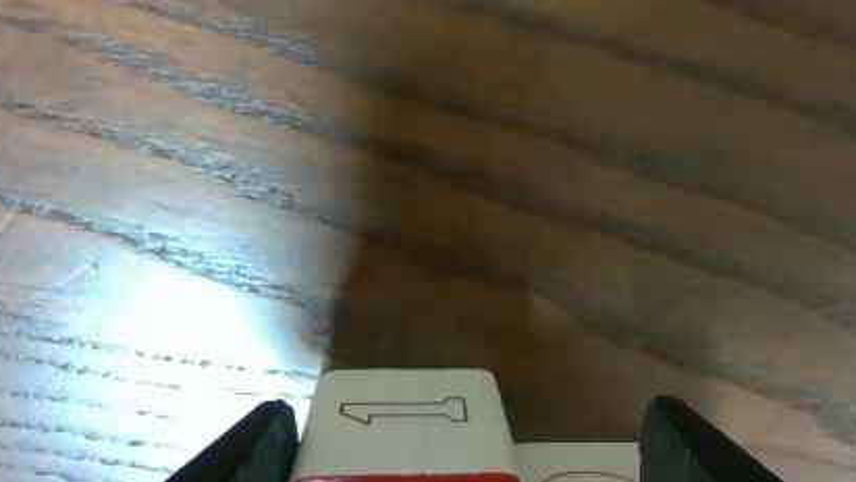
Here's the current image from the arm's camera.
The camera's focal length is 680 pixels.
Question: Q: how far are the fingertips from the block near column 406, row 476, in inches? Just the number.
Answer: 0.4

